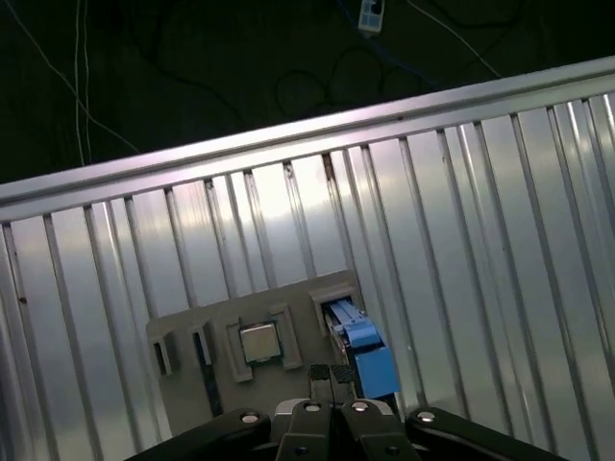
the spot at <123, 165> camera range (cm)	37.3
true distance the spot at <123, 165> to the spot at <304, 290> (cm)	21.5
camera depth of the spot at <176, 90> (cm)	120.5
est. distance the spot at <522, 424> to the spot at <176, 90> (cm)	122.4
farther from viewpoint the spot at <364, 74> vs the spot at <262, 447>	spot at <364, 74>
